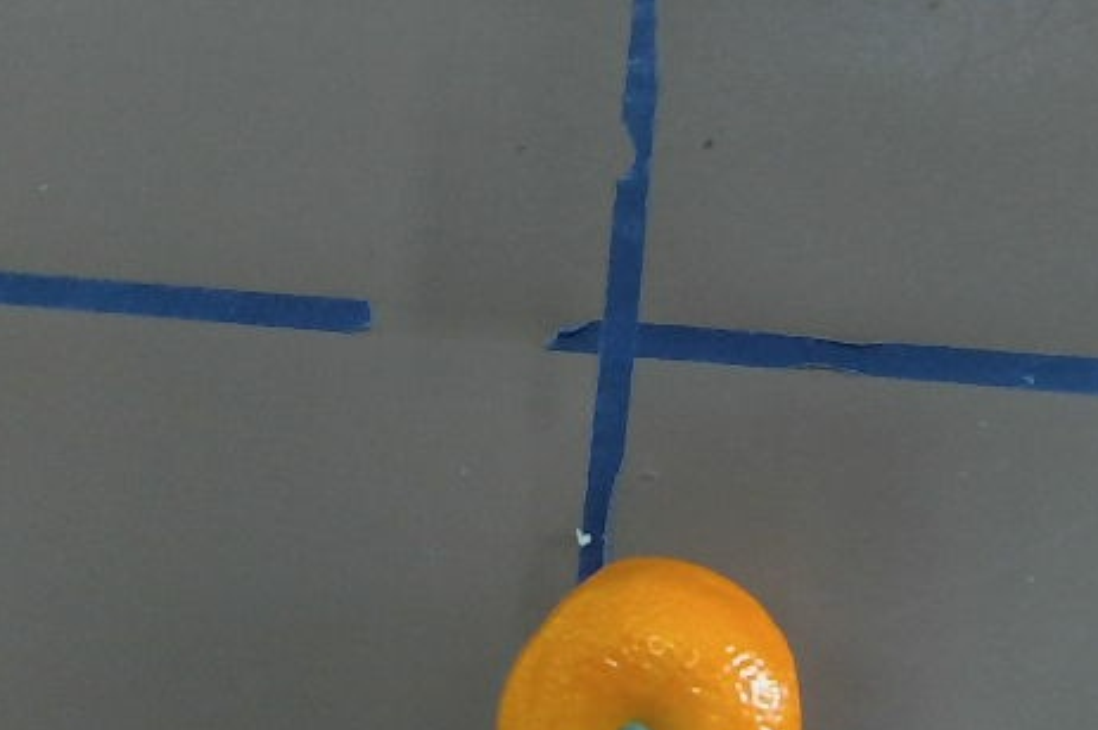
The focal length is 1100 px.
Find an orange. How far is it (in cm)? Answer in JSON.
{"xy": [650, 702], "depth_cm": 24.4}
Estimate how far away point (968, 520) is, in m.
0.296
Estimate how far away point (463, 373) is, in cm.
31.1
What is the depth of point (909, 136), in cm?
30.8
